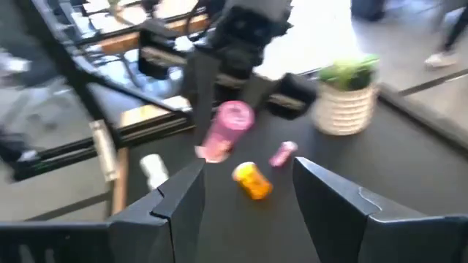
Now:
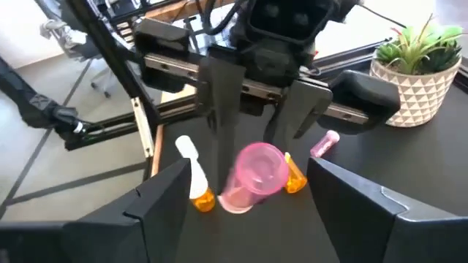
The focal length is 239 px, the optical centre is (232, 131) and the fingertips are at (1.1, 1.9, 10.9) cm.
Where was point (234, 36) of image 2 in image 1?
[213, 39]
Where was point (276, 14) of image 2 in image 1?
[241, 28]
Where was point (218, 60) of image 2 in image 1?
[201, 53]
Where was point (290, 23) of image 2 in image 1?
[252, 34]
